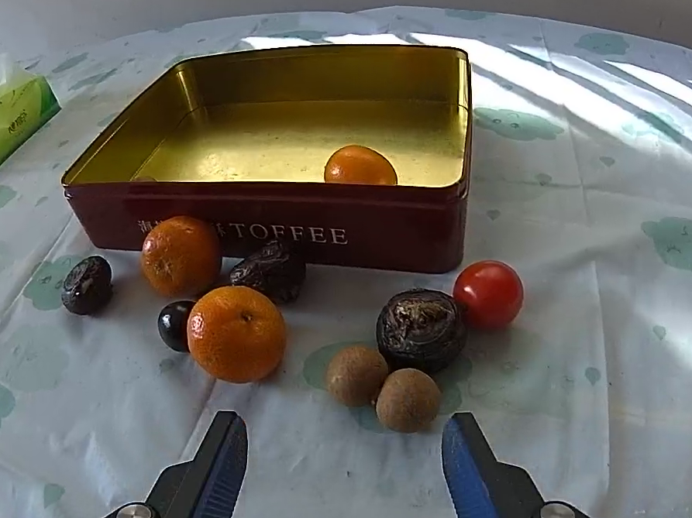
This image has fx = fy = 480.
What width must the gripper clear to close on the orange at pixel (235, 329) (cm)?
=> 4.0 cm
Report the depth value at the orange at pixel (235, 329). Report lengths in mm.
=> 184 mm
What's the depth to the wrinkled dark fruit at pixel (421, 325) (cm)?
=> 18.5 cm
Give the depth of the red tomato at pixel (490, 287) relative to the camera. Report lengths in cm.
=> 19.3 cm
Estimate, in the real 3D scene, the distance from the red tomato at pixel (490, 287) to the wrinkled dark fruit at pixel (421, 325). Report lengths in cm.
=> 3.5 cm
